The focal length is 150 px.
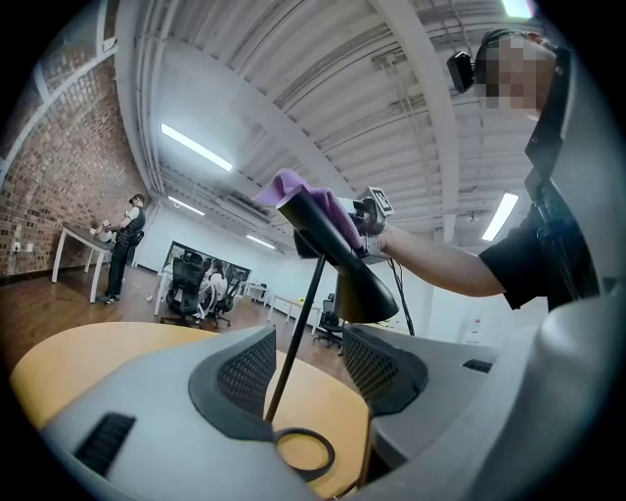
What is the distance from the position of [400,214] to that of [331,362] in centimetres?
306.1

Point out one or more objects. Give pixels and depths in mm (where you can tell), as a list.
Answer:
- cloth [293, 184]
- stem [296, 334]: 169 mm

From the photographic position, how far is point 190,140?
1291 millimetres

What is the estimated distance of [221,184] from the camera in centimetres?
305.8

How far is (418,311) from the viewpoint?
2.489m

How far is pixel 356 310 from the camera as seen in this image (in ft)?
0.760

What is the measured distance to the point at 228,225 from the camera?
4.580 meters

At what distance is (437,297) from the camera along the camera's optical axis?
2.307m

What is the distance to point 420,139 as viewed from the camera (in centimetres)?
130.1

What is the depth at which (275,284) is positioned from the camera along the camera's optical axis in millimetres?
4983

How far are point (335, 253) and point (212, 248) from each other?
5.438m

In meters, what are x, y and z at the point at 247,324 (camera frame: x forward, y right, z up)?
(2.826, -1.366, -1.664)

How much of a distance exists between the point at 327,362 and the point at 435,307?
2288 millimetres

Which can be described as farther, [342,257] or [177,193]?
[177,193]

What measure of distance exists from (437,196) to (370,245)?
279.2 cm

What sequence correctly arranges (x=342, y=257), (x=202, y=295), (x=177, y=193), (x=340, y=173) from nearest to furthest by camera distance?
(x=342, y=257), (x=202, y=295), (x=340, y=173), (x=177, y=193)

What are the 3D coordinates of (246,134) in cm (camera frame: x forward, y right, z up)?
(178.5, -96.2, 168.3)
